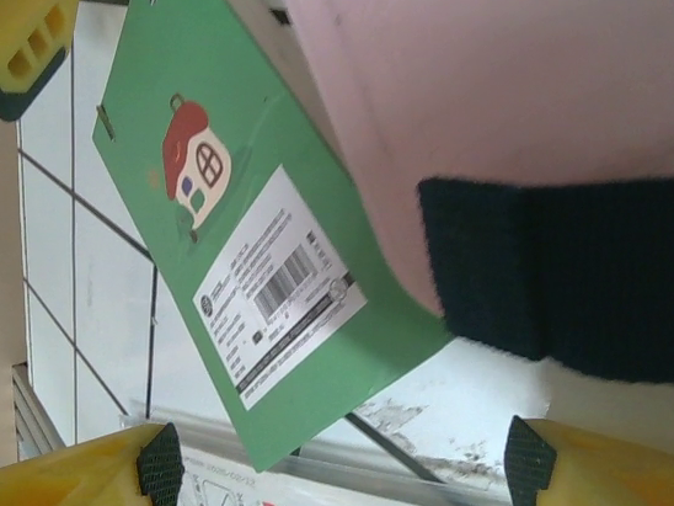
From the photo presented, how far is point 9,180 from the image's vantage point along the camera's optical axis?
1.188 ft

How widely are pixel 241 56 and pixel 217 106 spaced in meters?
0.017

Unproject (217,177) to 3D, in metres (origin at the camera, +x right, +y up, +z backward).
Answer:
(-0.036, 0.022, -0.145)

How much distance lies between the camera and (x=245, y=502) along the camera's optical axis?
0.182 meters

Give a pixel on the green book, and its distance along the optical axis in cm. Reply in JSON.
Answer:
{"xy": [272, 250], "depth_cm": 13.5}

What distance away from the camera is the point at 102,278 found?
25.7 cm

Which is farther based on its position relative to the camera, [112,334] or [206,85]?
[112,334]

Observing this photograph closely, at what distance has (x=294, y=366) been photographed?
137 mm

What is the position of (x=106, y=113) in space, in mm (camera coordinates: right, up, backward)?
(-90, 54, -189)

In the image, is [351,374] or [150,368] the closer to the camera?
[351,374]

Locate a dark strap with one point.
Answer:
(578, 276)

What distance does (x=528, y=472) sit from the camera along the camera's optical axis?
8.2cm

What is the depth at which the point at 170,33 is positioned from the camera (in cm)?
15.0

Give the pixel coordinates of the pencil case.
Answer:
(492, 67)

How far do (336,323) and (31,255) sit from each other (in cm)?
31.7

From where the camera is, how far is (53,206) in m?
0.298

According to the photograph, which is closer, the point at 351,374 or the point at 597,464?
the point at 597,464

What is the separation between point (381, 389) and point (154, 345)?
14.1 cm

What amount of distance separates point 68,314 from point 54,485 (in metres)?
0.269

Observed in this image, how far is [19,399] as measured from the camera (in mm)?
438
